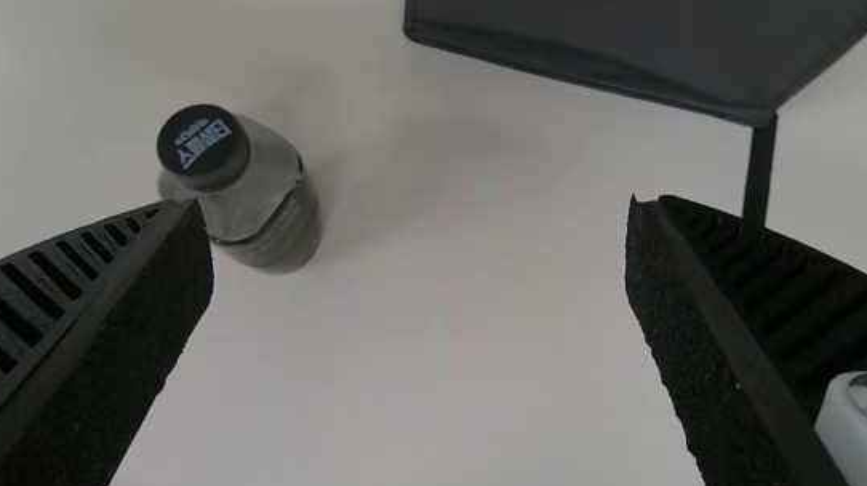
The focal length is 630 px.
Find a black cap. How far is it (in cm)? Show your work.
Position in the image: (203, 143)
Endpoints: (173, 115), (235, 178)
Size in pixels = √((235 − 173)² + (178 − 115)²) = 88 px
Physical size ≈ 4.1 cm
Distance = focal length × physical size / size in pixels = 630 × 4.1 / 88 = 29.4 cm
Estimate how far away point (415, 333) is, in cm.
42.2
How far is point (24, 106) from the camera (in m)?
0.470
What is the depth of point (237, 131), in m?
0.294
